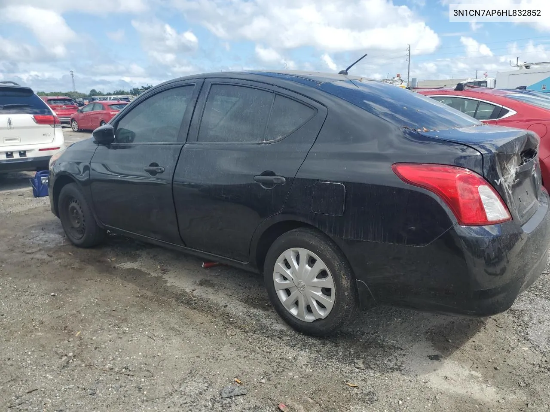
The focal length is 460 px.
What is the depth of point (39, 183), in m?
5.89
